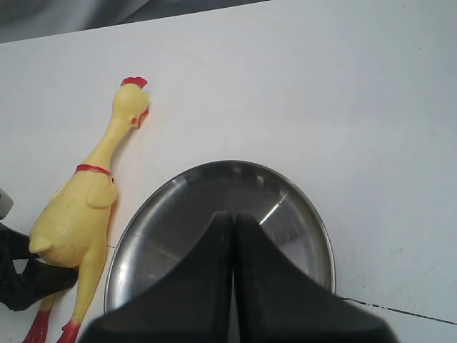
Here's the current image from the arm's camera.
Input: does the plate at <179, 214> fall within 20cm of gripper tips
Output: no
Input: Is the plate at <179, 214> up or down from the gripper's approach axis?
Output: down
